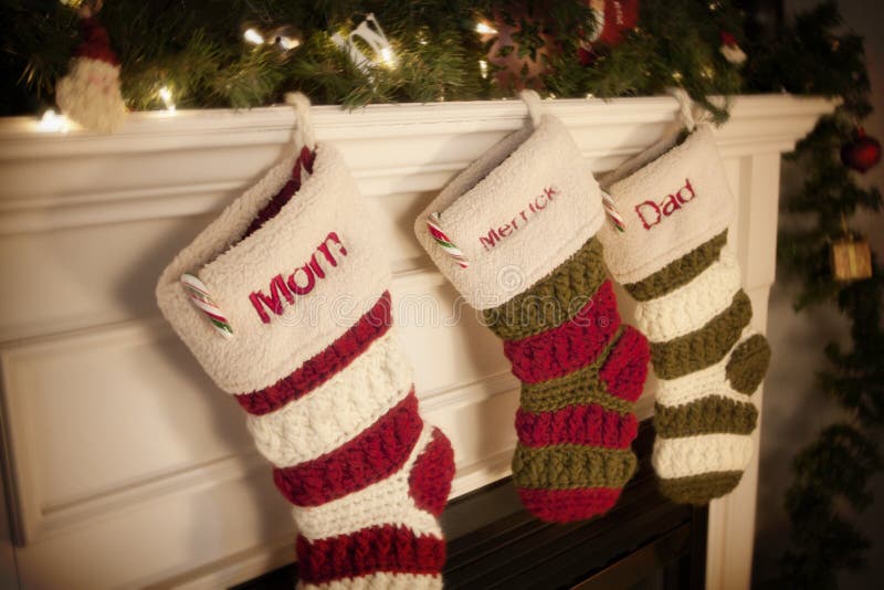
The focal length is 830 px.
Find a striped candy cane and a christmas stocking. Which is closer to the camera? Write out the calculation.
Striped candy cane: pixel (206, 304), depth ≈ 70.3 cm
Christmas stocking: pixel (545, 313), depth ≈ 90.7 cm
Depths: 70.3 < 90.7
Answer: striped candy cane
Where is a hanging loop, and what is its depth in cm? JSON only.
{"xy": [302, 120], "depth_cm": 74.4}
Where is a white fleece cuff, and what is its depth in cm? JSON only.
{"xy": [279, 276], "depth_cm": 73.0}
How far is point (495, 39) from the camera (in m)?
0.915
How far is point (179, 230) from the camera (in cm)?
76.6
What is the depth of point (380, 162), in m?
0.820
